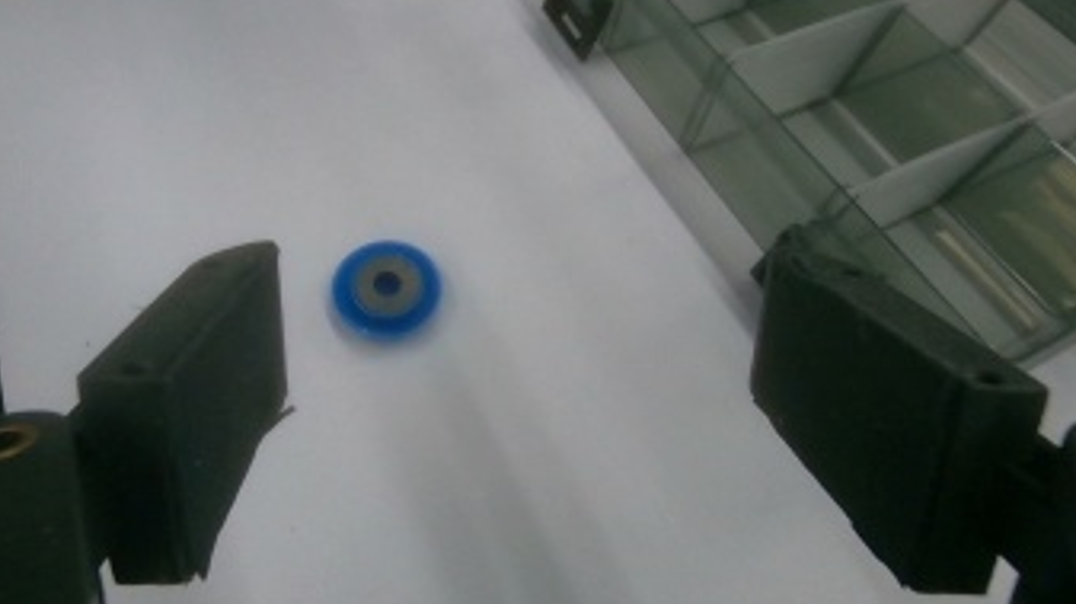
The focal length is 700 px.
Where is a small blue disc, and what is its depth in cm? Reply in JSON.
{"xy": [387, 282], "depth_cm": 18.9}
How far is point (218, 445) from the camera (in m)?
0.075
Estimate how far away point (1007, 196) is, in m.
0.196
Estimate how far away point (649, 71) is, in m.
0.222
